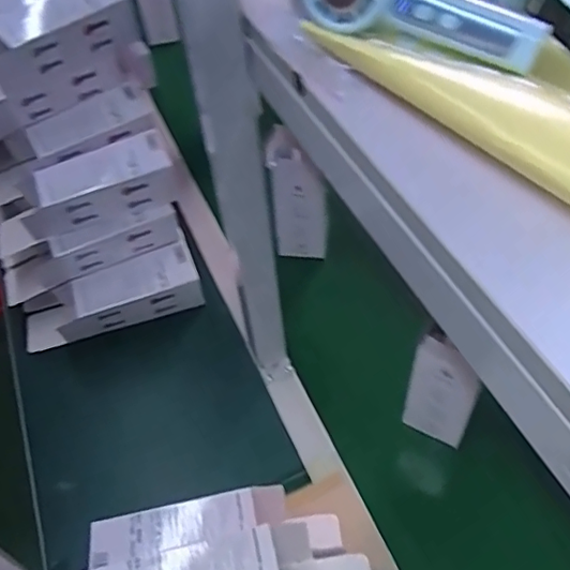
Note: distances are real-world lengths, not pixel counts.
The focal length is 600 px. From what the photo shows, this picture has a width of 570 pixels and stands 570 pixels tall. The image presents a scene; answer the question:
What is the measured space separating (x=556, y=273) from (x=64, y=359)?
76.1cm

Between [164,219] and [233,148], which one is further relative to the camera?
[164,219]

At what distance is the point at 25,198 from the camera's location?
0.870 m

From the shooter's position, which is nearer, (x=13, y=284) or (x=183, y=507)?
(x=183, y=507)

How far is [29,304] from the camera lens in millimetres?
893

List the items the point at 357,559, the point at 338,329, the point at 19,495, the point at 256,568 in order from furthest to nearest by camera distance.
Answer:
1. the point at 19,495
2. the point at 338,329
3. the point at 357,559
4. the point at 256,568

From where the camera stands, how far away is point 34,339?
873 millimetres

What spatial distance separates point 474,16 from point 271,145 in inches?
18.98

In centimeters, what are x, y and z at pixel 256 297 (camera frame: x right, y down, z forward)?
(-3.8, 1.6, 81.7)

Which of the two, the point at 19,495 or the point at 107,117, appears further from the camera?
the point at 19,495

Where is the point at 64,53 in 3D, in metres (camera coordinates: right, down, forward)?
(-0.290, -0.306, 0.794)

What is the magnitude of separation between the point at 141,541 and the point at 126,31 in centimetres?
67.2

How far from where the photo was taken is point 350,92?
36.1 centimetres

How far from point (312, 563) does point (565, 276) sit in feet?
1.384

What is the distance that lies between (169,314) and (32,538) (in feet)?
5.138

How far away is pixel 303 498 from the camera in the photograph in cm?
70.0

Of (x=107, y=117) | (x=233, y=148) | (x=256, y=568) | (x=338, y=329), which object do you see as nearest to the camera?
(x=256, y=568)

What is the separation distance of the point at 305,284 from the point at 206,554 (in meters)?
0.521

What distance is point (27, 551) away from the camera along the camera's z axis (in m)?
2.022

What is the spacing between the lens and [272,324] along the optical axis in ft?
2.698

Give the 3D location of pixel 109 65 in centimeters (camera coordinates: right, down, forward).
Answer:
(-25.4, -31.9, 87.5)

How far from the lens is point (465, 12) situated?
351 millimetres

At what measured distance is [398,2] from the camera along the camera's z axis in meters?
0.364
